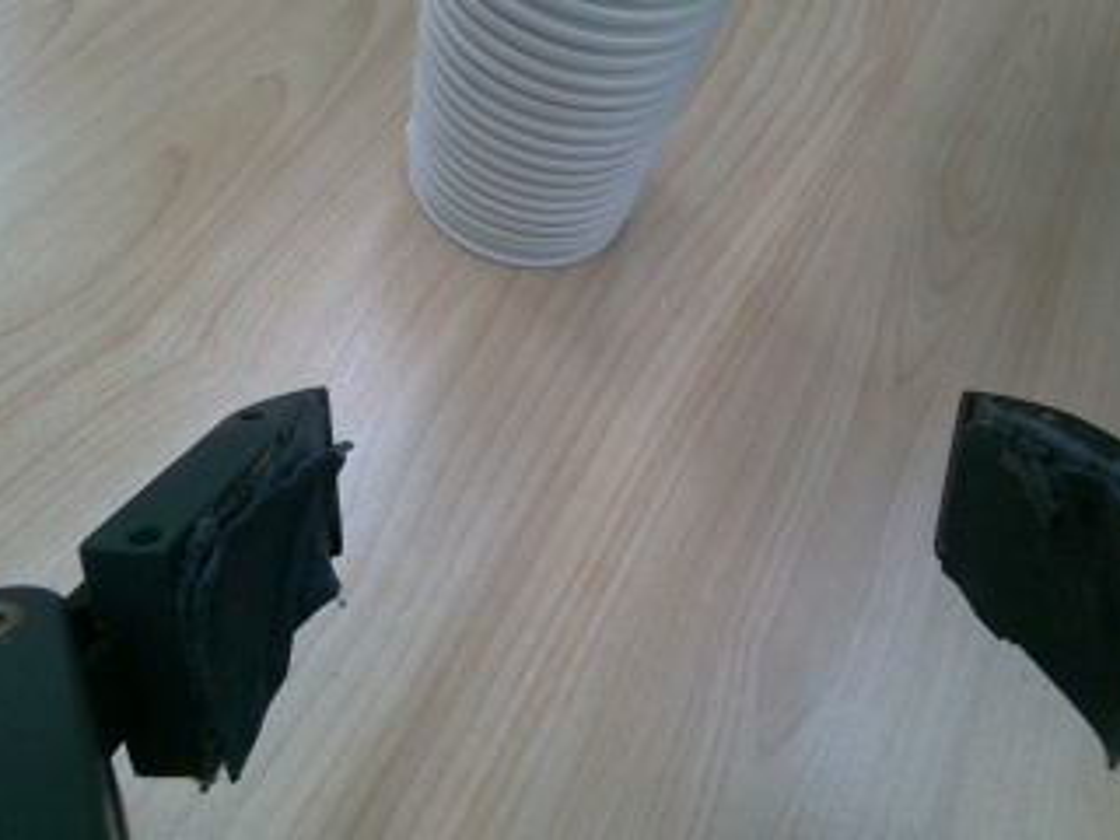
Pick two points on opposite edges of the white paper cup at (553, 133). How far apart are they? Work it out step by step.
True size ~ 7.0 cm
Opposite edges: (411, 133), (663, 133)
Size in the image = 663 - 411 = 252 px
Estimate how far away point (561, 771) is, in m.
0.176
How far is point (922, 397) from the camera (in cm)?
24.8
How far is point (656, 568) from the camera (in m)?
0.202
